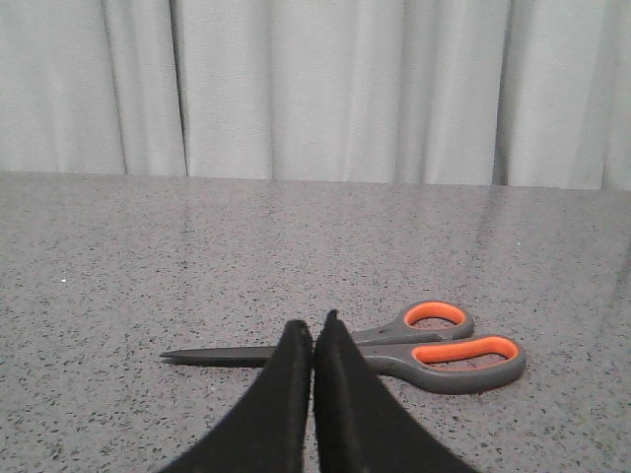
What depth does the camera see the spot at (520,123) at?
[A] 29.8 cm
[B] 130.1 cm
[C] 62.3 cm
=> [C]
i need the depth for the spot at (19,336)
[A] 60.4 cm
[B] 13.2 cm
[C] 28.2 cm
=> [C]
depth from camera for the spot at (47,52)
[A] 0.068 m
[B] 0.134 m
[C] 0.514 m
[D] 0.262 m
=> [C]
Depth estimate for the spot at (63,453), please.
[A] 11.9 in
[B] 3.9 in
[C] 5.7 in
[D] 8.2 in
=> [D]
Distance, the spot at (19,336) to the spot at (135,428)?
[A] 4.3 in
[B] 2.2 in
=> [A]
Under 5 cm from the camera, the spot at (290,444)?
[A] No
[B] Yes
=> [A]
